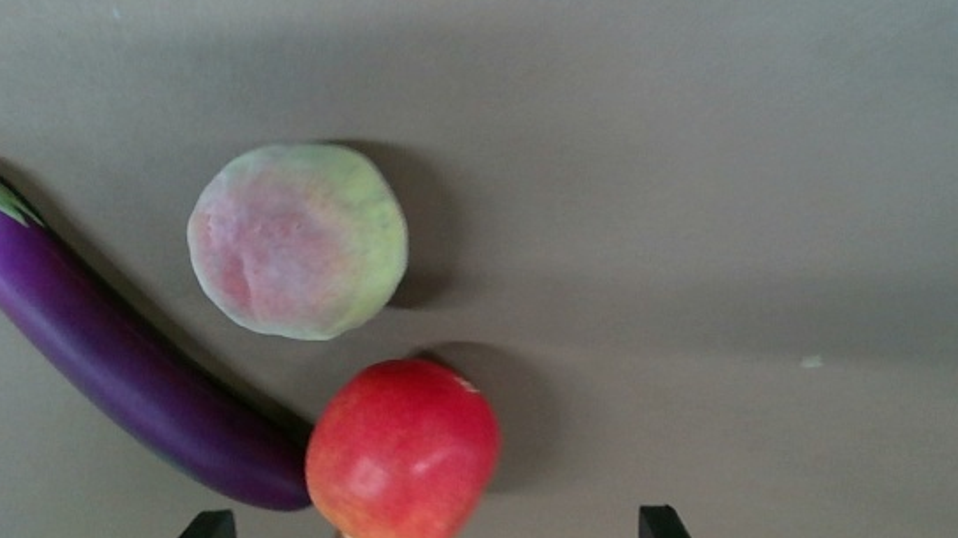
Q: Sweeping your eyes across this photo in one direction, from which side, right or left, should you start so that the purple eggplant is seen before the tan-green fruit at pixel (297, 240)?
A: Left.
Q: To push the purple eggplant aside, should the gripper travel along the left or right part of the frame?
A: Left.
Q: For a grab at the centre of this view, which way should the robot correct to get the tan-green fruit at pixel (297, 240), right or left?
A: Left.
Q: Using screen coordinates where y increases downward, is the dy needed to move a cursor from the purple eggplant to the red fruit at pixel (404, 455) positive or negative?
A: Positive.
